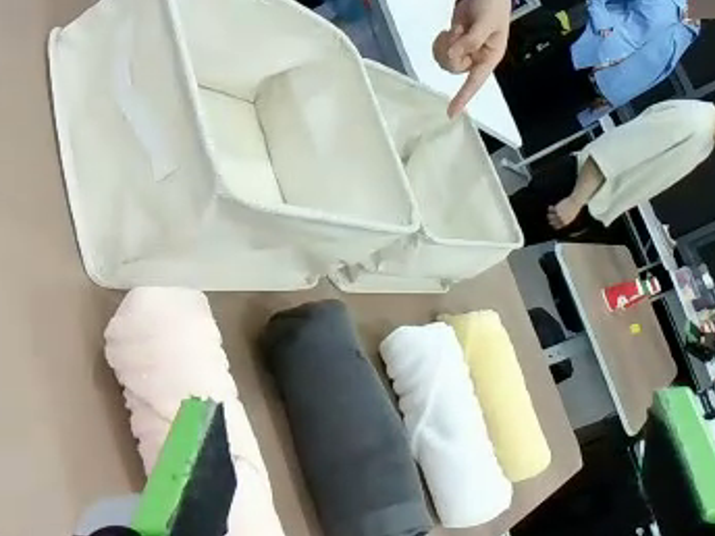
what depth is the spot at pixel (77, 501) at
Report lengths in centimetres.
Approximately 42.3 centimetres
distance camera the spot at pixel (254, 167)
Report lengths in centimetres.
Approximately 72.4 centimetres
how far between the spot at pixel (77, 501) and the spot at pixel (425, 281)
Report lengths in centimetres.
Approximately 55.3 centimetres
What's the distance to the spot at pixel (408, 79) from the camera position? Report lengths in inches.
Approximately 34.2 inches
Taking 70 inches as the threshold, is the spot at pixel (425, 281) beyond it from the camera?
Nope
